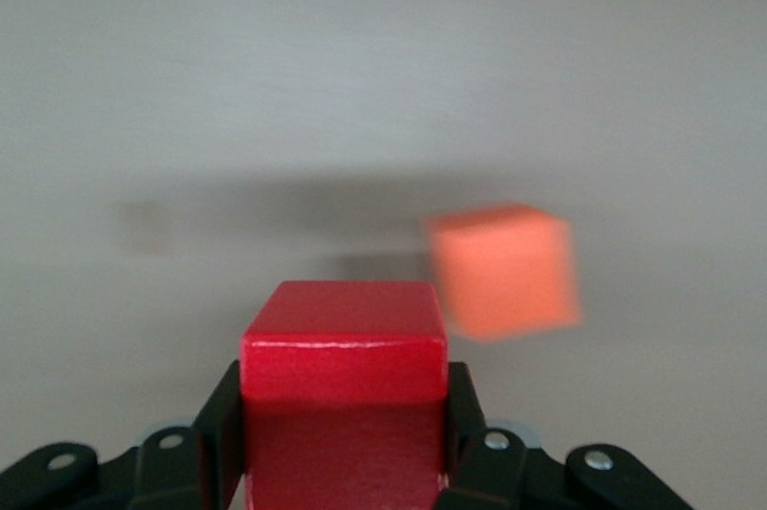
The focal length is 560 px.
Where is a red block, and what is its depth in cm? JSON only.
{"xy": [344, 360], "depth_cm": 13.6}
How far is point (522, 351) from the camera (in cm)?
30.3
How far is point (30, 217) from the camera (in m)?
0.281
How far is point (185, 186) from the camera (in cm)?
28.4
